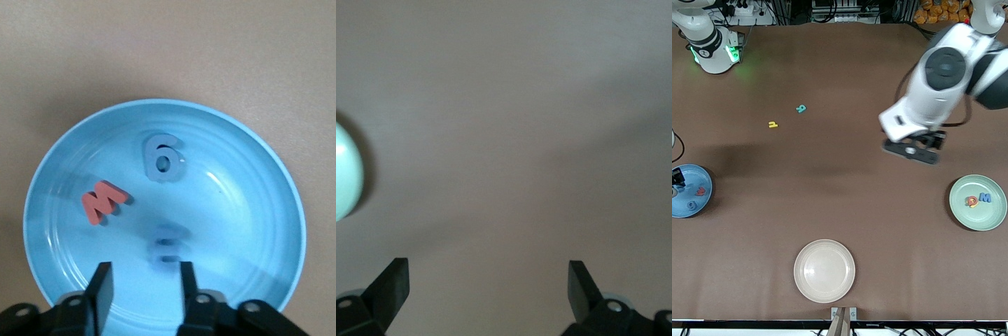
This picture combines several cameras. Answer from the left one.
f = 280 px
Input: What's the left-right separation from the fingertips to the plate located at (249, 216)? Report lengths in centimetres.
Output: Looks like 7.3 cm to the right.
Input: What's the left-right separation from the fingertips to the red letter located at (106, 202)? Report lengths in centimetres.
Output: Looks like 3.1 cm to the left.
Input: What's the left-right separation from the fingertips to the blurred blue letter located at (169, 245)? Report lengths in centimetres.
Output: Looks like 1.5 cm to the right.
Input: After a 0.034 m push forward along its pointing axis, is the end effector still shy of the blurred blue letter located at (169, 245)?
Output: Yes
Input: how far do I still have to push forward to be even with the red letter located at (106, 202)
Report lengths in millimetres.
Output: Around 45 mm to go.
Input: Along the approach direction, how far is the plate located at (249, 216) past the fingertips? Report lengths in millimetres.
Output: Approx. 42 mm.
